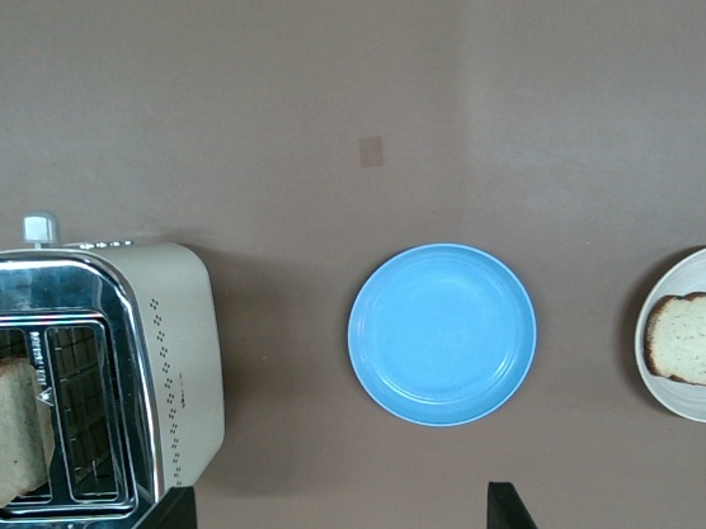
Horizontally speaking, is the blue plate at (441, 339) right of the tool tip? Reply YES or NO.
YES
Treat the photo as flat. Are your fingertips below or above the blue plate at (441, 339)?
below
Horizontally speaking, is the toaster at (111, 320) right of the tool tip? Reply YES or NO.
NO
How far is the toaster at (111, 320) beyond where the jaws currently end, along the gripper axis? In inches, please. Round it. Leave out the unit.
8
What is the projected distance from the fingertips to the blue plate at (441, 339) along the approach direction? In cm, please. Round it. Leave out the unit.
37
